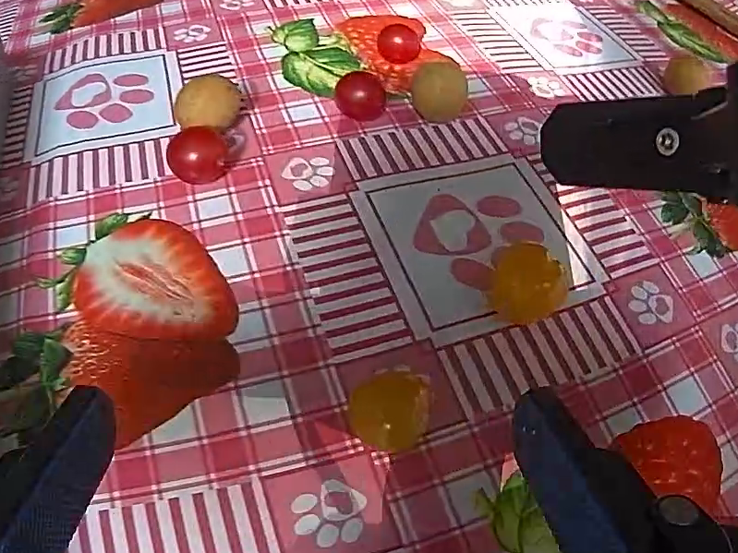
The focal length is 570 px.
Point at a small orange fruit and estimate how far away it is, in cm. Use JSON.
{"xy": [389, 412], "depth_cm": 13.8}
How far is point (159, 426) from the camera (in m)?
0.151
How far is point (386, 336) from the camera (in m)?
0.171
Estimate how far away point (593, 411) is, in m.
0.152
